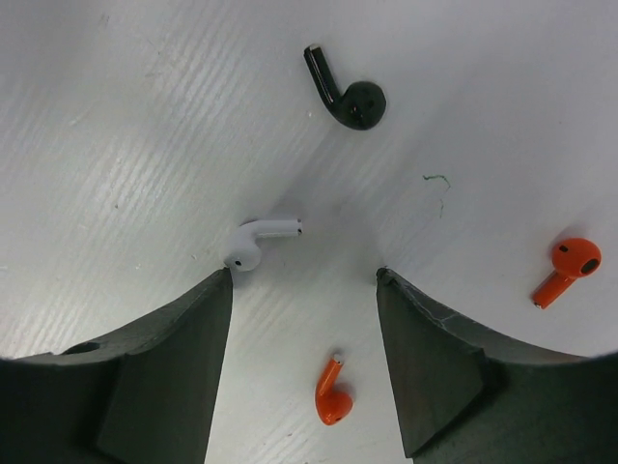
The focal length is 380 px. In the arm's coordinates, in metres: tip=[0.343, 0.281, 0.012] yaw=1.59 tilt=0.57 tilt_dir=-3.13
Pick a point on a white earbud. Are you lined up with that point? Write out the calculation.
White earbud: pixel (243, 255)
Spot straight below the gripper: (304, 273)
Gap right in the picture ≈ -0.024 m
Gap up in the picture ≈ 0.008 m
Picture right, in the arm's axes = (cos(yaw), sin(yaw)) = (cos(1.59), sin(1.59)) = (-0.019, 1.000)
Picture up, in the arm's axes = (-sin(yaw), cos(yaw)) = (-1.000, -0.019)
Move = gap right * picture right + gap up * picture up = -0.024 * (-0.019, 1.000) + 0.008 * (-1.000, -0.019) = (-0.008, -0.024) m
New position = tip + move = (0.343, 0.281) + (-0.008, -0.024) = (0.335, 0.257) m
Distance to move = sqrt((-0.008)^2 + (-0.024)^2) = 0.025 m
Lined up (within 0.02 m)? 0.025 >= 0.02, so no
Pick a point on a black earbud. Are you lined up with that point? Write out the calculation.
Black earbud: pixel (359, 108)
Spot straight below the gripper: (304, 273)
Gap right in the picture ≈ 0.017 m
Gap up in the picture ≈ 0.064 m
Picture right, in the arm's axes = (cos(yaw), sin(yaw)) = (cos(1.59), sin(1.59)) = (-0.019, 1.000)
Picture up, in the arm's axes = (-sin(yaw), cos(yaw)) = (-1.000, -0.019)
Move = gap right * picture right + gap up * picture up = 0.017 * (-0.019, 1.000) + 0.064 * (-1.000, -0.019) = (-0.064, 0.016) m
New position = tip + move = (0.343, 0.281) + (-0.064, 0.016) = (0.279, 0.297) m
Distance to move = sqrt((-0.064)^2 + 0.016^2) = 0.066 m
Lined up (within 0.02 m)? 0.066 >= 0.02, so no
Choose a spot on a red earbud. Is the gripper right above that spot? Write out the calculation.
Red earbud: pixel (333, 403)
Spot straight below the gripper: (304, 273)
Gap right in the picture ≈ 0.013 m
Gap up in the picture ≈ -0.059 m
Picture right, in the arm's axes = (cos(yaw), sin(yaw)) = (cos(1.59), sin(1.59)) = (-0.019, 1.000)
Picture up, in the arm's axes = (-sin(yaw), cos(yaw)) = (-1.000, -0.019)
Move = gap right * picture right + gap up * picture up = 0.013 * (-0.019, 1.000) + (-0.059) * (-1.000, -0.019) = (0.059, 0.014) m
New position = tip + move = (0.343, 0.281) + (0.059, 0.014) = (0.402, 0.295) m
Distance to move = sqrt(0.059^2 + 0.014^2) = 0.061 m
Lined up (within 0.02 m)? 0.061 >= 0.02, so no
